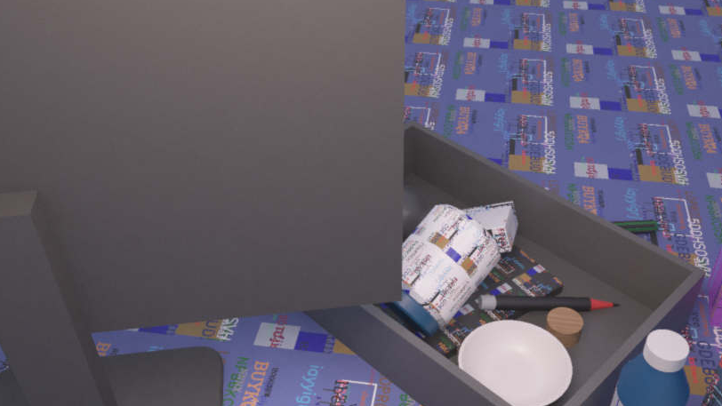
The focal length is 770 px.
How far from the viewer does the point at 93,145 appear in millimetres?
499

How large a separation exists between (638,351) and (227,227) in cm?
37.8

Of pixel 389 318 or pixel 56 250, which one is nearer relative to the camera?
pixel 56 250

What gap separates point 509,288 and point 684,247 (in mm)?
222

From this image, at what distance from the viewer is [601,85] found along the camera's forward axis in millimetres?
1138

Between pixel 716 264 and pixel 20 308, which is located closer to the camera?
pixel 20 308

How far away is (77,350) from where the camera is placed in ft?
1.896

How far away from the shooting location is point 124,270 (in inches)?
22.40

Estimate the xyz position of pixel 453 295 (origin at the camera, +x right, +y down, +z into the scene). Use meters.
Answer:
(0.085, 0.084, 0.702)

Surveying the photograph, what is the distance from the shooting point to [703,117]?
1.065m

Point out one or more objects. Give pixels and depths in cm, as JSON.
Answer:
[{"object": "marker", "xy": [541, 303], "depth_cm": 77.1}, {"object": "cylinder", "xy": [565, 326], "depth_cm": 74.7}, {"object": "bowl", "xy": [517, 362], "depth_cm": 73.4}, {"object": "bottle", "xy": [652, 386], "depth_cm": 57.3}]

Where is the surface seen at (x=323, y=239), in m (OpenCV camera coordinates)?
(-0.028, 0.027, 0.572)

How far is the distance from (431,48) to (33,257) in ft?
2.768

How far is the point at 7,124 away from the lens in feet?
1.584

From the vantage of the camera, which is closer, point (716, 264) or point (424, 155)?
point (716, 264)

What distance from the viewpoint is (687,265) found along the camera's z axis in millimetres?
735

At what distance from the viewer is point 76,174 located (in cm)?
51.2

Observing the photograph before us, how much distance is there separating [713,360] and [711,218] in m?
0.222
